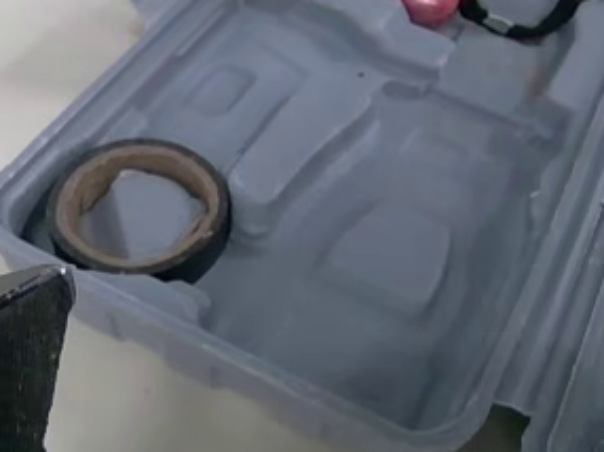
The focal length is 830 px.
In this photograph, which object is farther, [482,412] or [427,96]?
[427,96]

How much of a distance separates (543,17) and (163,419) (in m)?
0.174

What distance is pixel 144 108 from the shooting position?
22.2 centimetres

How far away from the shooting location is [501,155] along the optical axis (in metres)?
0.227

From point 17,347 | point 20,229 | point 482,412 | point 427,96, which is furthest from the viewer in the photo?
point 427,96

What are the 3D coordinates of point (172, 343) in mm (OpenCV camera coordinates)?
(-27, 25, 176)

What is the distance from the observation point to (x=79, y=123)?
8.20 inches

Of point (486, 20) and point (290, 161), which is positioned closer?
point (290, 161)

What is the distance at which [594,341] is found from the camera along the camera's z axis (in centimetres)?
17.9

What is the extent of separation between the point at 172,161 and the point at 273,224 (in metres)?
0.029

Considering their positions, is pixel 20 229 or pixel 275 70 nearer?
pixel 20 229

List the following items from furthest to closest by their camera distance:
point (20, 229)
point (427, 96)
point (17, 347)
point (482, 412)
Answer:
point (427, 96)
point (20, 229)
point (482, 412)
point (17, 347)

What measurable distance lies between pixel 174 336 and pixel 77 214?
0.044 meters

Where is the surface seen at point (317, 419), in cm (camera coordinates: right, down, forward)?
(0.3, 3.9, 16.8)

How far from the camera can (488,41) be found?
257 mm

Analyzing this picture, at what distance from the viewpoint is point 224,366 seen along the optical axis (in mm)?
171

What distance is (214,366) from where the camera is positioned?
0.173 meters

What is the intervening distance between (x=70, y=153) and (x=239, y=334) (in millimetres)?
63

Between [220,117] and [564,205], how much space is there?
9.1 cm

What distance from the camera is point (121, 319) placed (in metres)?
0.179

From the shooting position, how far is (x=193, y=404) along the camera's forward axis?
0.594 feet

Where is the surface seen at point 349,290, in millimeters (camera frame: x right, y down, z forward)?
(11, 15, 196)

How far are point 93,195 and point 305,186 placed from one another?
5.2cm
